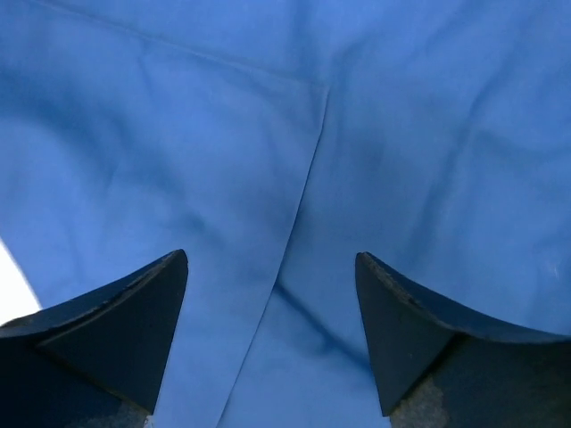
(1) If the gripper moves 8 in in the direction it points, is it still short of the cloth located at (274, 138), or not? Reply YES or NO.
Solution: NO
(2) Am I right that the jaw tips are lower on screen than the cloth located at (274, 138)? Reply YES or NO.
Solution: YES
